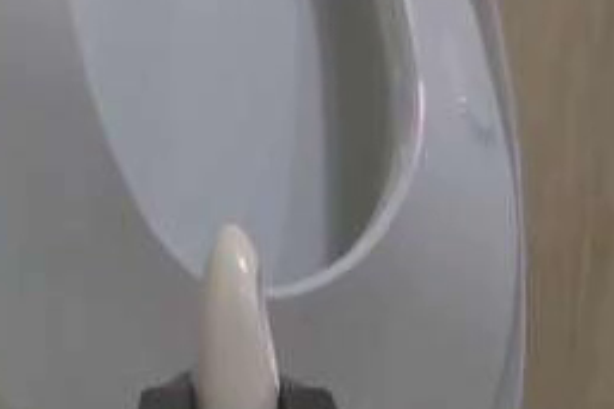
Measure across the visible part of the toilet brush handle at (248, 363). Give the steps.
True size: about 1.9 cm
Opposite edges: (197, 363), (278, 363)
Apparent size = 278 - 197 = 81 px
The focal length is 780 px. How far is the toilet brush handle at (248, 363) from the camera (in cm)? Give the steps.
Distance = focal length * true size / apparent size = 780 * 1.9 / 81 = 18.3 cm
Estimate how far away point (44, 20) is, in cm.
24.6
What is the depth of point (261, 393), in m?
0.178
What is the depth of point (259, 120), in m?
0.394
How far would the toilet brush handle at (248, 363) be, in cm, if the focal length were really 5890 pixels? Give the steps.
Distance = focal length * true size / apparent size = 5890 * 1.9 / 81 = 138.2 cm
